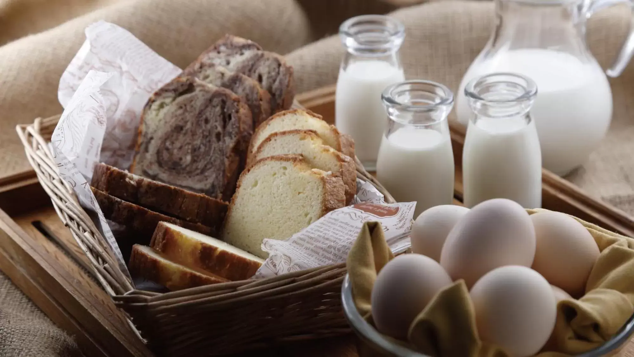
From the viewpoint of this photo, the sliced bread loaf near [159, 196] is 79.5 cm away.
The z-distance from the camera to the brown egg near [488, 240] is 56.7 cm.
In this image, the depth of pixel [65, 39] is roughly 109.1 cm.
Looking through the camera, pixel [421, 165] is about 79.9 cm away.
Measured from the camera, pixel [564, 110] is 87.8 cm away.
